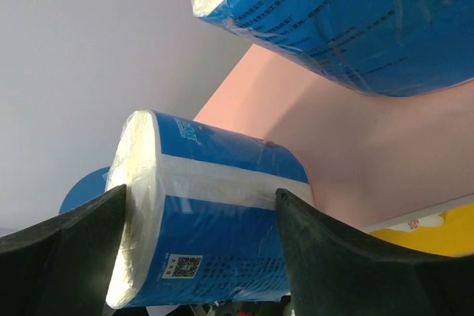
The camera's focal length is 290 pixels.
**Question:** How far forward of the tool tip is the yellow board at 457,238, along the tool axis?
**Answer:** 8 mm

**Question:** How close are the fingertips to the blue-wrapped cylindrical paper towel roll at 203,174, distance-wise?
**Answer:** 24 mm

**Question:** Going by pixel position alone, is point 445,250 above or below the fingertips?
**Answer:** below

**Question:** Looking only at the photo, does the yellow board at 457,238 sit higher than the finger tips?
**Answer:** no

